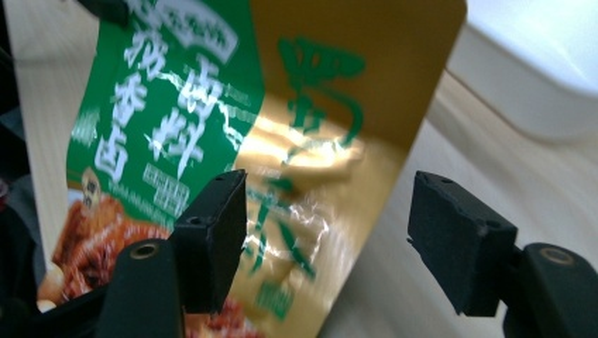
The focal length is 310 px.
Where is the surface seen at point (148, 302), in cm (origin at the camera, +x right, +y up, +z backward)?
(-2.5, -2.2, -5.1)

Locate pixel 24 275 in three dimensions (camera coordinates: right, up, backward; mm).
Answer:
(-245, -95, -273)

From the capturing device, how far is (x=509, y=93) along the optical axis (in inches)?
5.40

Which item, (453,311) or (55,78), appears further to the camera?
(55,78)

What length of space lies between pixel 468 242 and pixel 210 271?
5.9cm

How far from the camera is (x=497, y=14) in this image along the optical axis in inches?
7.13

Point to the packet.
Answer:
[212,106]

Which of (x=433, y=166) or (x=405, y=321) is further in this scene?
(x=433, y=166)

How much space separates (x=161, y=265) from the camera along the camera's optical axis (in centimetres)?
6.1

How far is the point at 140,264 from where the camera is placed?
2.39 inches

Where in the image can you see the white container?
(536, 71)

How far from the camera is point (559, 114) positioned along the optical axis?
0.12 metres

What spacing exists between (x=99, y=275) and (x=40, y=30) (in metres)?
0.32

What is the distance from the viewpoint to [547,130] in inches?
5.24

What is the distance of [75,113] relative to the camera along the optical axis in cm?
25.2

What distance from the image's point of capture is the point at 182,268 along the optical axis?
6.8cm

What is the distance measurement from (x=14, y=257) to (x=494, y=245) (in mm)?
382

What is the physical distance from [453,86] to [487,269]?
134 millimetres
